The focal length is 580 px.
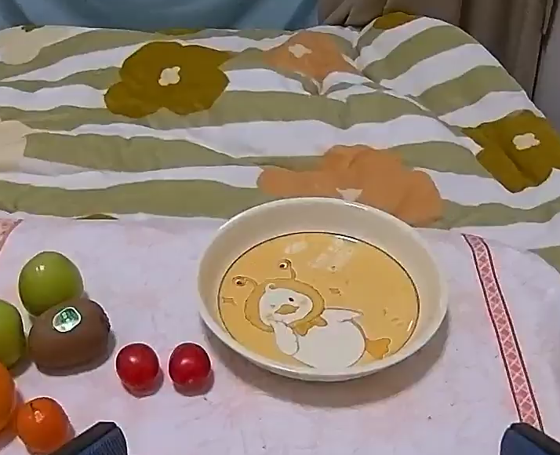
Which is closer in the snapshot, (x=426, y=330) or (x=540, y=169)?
(x=426, y=330)

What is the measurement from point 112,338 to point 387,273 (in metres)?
0.232

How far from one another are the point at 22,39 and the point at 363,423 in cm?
131.9

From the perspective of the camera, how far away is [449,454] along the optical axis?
1.181ft

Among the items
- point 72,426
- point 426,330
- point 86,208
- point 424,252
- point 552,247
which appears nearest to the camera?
point 72,426

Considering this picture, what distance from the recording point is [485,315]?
0.461 metres

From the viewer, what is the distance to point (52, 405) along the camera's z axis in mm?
355

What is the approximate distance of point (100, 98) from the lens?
1111 mm

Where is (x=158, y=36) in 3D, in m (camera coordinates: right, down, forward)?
(-0.268, -0.424, 1.225)

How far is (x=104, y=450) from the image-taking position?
110 mm

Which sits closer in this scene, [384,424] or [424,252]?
[384,424]

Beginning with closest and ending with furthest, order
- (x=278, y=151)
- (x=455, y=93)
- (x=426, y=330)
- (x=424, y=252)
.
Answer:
(x=426, y=330) < (x=424, y=252) < (x=278, y=151) < (x=455, y=93)

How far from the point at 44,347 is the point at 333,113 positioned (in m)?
0.738

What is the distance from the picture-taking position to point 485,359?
0.425 metres

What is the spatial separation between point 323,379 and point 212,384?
0.274ft

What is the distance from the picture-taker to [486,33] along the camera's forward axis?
147.6cm

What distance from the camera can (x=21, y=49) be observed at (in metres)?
1.287

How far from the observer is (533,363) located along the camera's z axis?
421mm

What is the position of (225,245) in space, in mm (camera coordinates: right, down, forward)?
(-46, 14, 490)

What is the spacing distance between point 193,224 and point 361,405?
0.250m

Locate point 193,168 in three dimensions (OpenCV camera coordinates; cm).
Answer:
(-13.8, -9.6, 93.0)

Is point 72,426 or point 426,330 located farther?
point 426,330

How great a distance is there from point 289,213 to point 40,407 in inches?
10.71
